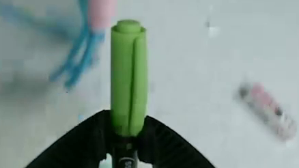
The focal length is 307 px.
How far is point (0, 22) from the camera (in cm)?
27.3
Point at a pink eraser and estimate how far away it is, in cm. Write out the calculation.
Location: (266, 111)
Edges: (242, 84), (294, 136)
Apparent size = √((294 − 242)² + (136 − 84)²) = 74 px
Actual size ≈ 7.3 cm
Depth = focal length × actual size ÷ apparent size = 307 × 7.3 ÷ 74 = 30.3 cm
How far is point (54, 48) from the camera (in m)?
0.279
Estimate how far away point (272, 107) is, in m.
0.315
